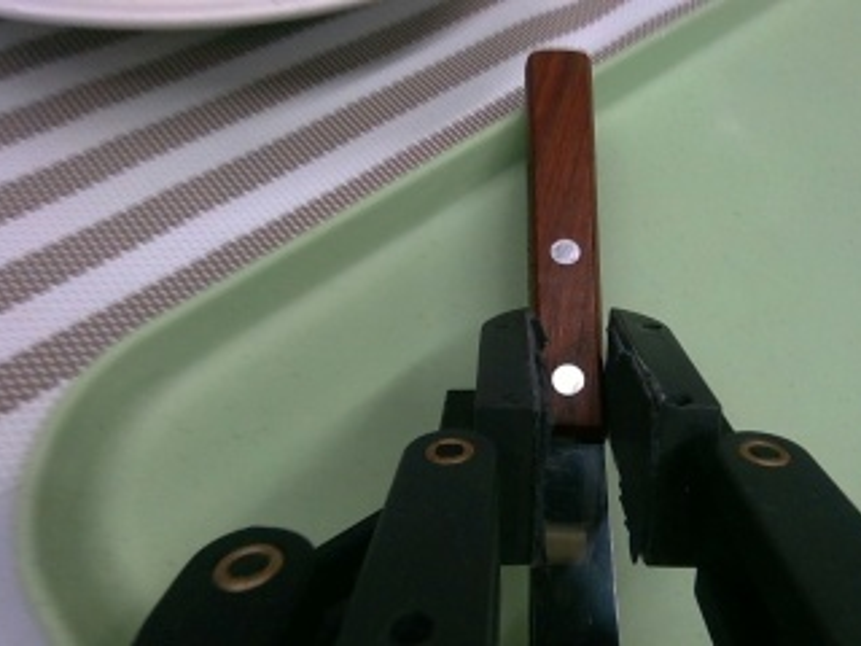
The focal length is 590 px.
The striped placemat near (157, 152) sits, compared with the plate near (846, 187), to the left in the photo.
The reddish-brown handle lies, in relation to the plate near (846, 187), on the left side of it in the image.
